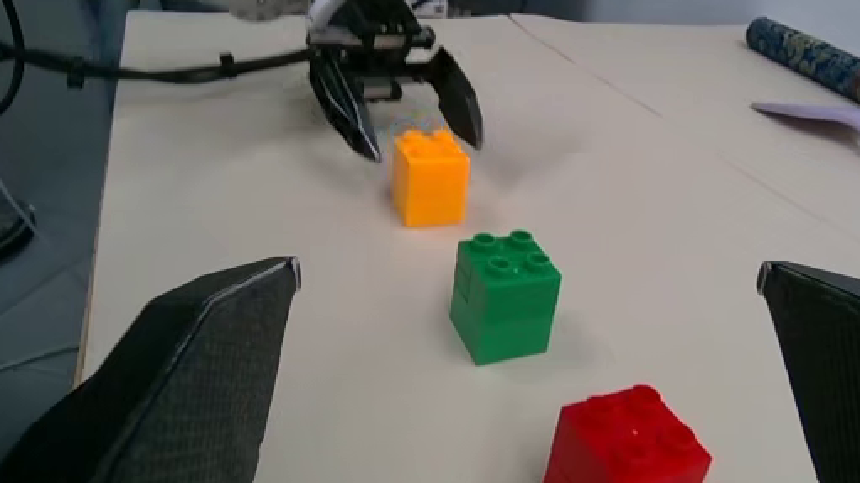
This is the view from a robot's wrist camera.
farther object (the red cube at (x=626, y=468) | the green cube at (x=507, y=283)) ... The green cube.
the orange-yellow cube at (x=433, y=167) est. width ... 1.5 in.
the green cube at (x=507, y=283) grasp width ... 1.6 in.
